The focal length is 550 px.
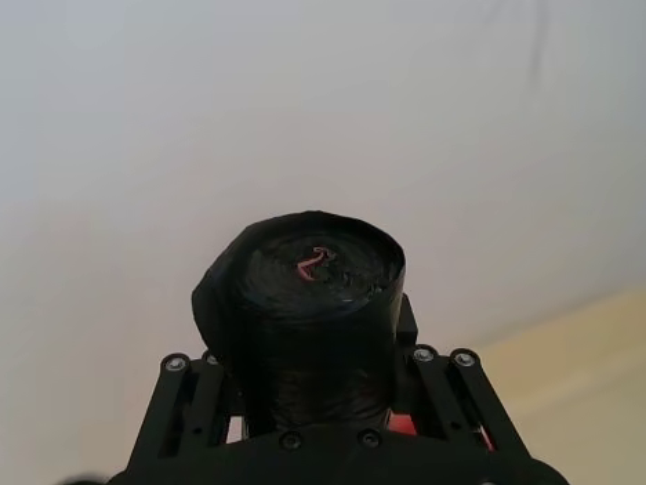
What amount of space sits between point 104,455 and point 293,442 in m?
0.325

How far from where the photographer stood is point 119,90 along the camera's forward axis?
33.9 centimetres

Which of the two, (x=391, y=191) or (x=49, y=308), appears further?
(x=391, y=191)

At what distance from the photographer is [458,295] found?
544mm

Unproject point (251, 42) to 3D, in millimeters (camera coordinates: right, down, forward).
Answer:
(-48, -134, 368)

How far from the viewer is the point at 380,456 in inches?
4.30

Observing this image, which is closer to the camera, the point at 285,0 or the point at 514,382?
the point at 285,0

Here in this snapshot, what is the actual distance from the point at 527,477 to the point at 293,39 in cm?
33.8

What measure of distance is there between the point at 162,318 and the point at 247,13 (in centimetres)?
21.7

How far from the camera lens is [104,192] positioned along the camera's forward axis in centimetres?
35.1

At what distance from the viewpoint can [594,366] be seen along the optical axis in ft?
2.013

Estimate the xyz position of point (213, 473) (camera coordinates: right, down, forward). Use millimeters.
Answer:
(-22, 46, 106)

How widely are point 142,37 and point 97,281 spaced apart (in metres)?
0.159

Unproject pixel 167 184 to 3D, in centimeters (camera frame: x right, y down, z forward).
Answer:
(-10.7, -4.0, 37.2)

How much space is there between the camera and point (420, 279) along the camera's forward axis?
515mm

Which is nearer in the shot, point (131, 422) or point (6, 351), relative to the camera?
point (6, 351)

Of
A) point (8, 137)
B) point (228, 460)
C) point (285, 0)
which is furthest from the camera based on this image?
point (285, 0)

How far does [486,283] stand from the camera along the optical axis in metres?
0.559

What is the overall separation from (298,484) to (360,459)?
0.014m

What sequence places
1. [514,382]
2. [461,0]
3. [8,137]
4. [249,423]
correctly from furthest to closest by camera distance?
[514,382]
[461,0]
[8,137]
[249,423]

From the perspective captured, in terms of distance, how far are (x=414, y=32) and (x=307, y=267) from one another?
1.104 feet

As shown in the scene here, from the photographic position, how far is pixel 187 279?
39.2 cm

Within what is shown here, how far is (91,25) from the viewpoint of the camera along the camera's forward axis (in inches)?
12.53
